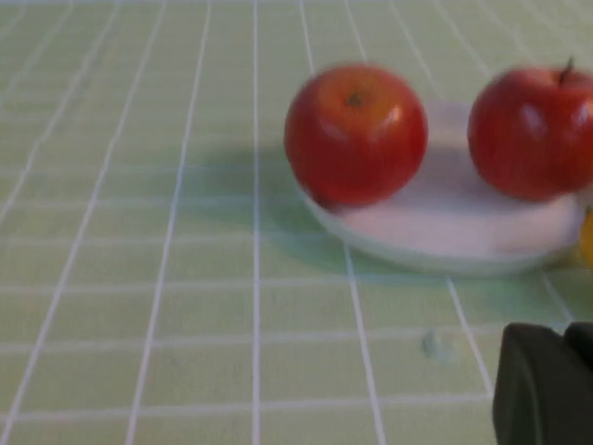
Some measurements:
Query: Tell me the distance from the viewpoint to the spot at (120, 168). In inches, please.
Result: 16.7in.
Query: Which of the spot at (577, 49) or the spot at (283, 297) is the shorter distance from the camera?
Result: The spot at (283, 297).
Query: Distance of the spot at (338, 68) from the lens? In inches, please.
Result: 13.9in.
Query: Depth of the spot at (543, 260) from the viewer? In inches, please.
Result: 12.8in.
Query: Measure how far the spot at (283, 297) and the spot at (120, 168) are from each other. In inches, please.
Result: 6.5in.
Query: Estimate the distance between the camera and the spot at (171, 282). In inches, please.
Result: 13.0in.
Query: What's the depth of the spot at (541, 124) in this frame? In inches, please.
Result: 13.4in.
